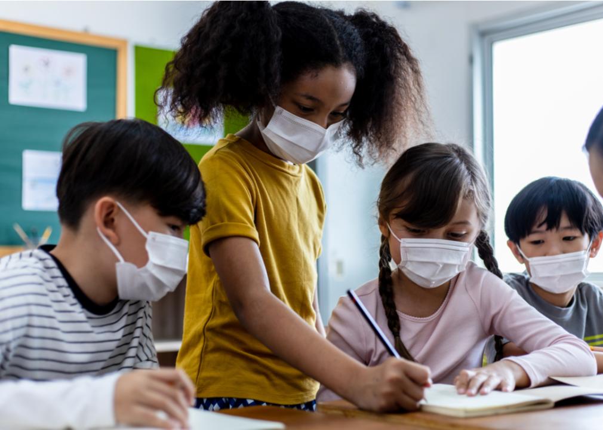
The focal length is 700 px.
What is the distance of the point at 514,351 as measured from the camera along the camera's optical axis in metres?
1.39

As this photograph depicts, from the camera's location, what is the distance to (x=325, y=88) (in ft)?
4.00

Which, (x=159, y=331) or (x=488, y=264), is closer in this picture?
(x=488, y=264)

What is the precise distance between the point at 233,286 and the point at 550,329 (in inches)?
22.5

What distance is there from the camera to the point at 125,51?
3250 mm

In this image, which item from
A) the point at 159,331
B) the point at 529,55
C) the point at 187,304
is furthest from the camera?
the point at 529,55

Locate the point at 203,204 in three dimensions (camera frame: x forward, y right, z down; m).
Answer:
(1.08, -0.15, -0.02)

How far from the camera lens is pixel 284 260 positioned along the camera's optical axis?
1269 mm

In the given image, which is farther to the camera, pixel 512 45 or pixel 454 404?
pixel 512 45

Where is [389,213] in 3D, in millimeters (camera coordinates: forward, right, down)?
(1383, 173, -3)

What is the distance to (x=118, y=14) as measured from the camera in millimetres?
3211

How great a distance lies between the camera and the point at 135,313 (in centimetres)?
108

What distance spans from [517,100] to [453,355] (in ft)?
7.82

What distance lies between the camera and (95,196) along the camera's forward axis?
3.29 ft

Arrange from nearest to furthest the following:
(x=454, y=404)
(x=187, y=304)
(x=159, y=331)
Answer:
1. (x=454, y=404)
2. (x=187, y=304)
3. (x=159, y=331)

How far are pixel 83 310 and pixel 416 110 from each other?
86 centimetres

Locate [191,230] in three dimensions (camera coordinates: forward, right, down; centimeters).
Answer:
(125, -19, 3)

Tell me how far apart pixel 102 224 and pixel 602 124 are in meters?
0.83

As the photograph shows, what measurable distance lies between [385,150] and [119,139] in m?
0.66

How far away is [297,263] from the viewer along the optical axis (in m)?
1.29

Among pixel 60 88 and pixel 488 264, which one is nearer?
pixel 488 264

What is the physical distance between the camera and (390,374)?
0.89 meters

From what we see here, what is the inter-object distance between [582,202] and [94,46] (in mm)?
2338
